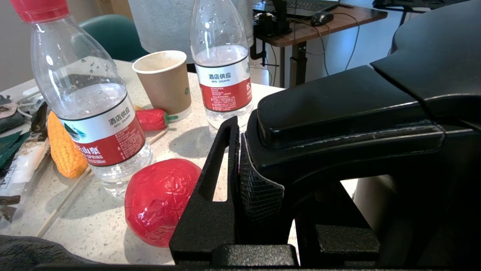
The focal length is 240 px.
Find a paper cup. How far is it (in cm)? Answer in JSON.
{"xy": [165, 81], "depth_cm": 34.9}
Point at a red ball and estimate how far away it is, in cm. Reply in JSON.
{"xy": [160, 199], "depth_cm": 19.9}
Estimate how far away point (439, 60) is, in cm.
7.5
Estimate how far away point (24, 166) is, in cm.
29.8
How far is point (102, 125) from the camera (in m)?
0.215
